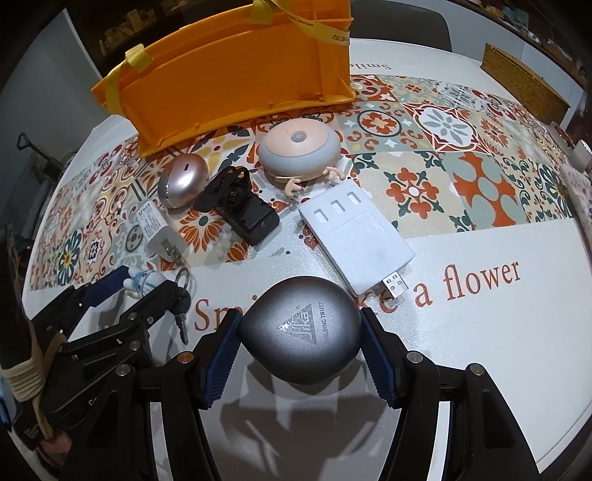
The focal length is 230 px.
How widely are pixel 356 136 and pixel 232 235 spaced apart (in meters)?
0.155

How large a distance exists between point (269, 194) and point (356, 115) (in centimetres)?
14.3

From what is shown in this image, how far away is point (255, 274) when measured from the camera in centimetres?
16.2

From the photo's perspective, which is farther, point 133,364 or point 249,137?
point 249,137

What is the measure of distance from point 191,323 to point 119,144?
0.418 meters

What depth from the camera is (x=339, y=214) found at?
0.500 ft

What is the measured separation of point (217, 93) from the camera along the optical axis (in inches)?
7.60

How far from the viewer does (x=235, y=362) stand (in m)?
0.140

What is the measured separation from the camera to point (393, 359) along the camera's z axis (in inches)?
2.84

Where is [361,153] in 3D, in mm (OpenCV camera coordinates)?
(58, -95, 194)

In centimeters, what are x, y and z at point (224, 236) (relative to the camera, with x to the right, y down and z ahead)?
(-6.0, -1.5, 17.8)

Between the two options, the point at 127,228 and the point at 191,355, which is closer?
the point at 191,355

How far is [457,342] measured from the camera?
0.401ft

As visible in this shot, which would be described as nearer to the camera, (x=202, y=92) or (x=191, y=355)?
(x=191, y=355)

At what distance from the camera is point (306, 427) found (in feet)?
0.384

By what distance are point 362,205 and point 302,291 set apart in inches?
3.27

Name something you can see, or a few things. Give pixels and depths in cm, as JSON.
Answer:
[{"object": "worktop", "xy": [481, 333], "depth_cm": 12.0}, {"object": "smooth grey pebble-shaped case", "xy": [299, 325], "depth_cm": 9.6}]

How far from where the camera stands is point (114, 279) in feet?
0.505
